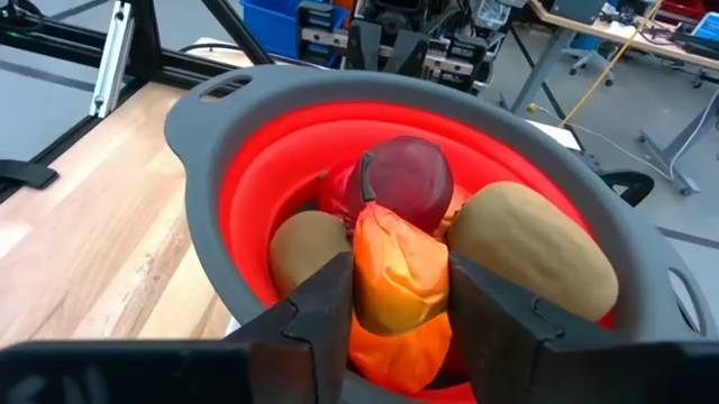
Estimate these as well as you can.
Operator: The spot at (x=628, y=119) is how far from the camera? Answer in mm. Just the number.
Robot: 2960
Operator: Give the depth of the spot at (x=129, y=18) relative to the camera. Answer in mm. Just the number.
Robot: 463
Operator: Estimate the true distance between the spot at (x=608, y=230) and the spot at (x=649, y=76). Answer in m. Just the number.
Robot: 4.916
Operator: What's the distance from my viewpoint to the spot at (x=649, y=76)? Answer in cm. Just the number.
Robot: 384.6
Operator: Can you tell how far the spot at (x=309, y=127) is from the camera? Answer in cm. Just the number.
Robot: 19.7
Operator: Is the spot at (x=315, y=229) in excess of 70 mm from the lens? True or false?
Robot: true
